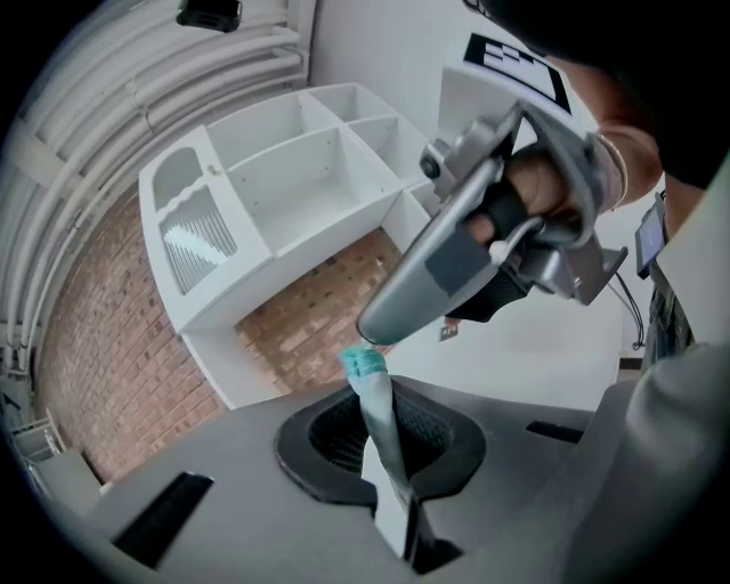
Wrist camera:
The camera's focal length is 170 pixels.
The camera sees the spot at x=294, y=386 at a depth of 598 millimeters.
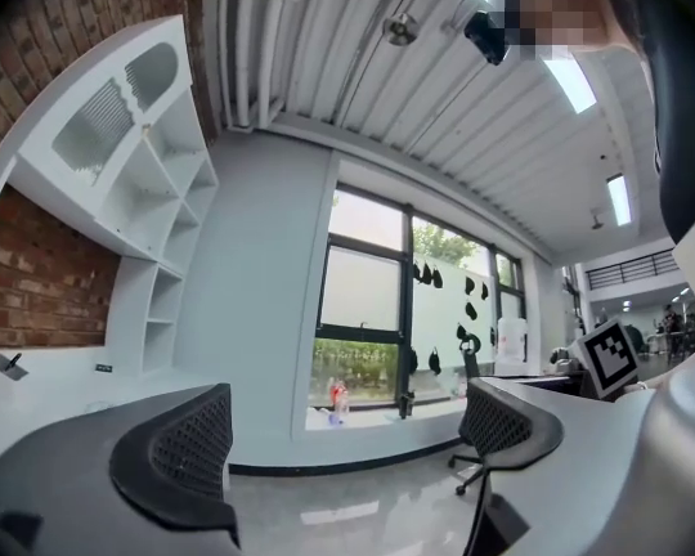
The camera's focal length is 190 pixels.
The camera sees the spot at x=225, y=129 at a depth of 1367 millimeters.
